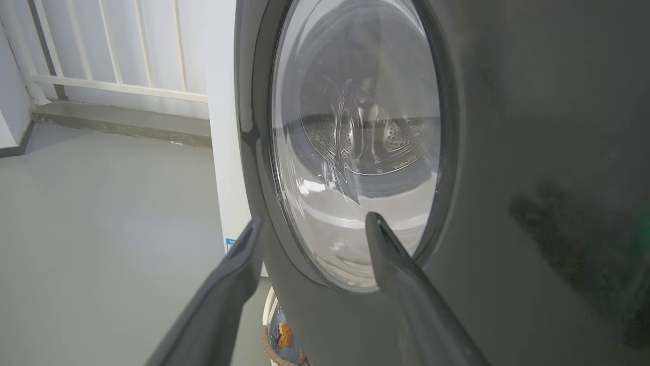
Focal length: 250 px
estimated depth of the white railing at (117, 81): 126 cm.
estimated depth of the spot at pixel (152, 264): 64 cm.
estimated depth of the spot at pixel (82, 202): 81 cm.
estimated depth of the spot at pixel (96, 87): 129 cm.
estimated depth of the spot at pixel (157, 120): 137 cm.
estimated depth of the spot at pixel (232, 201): 52 cm.
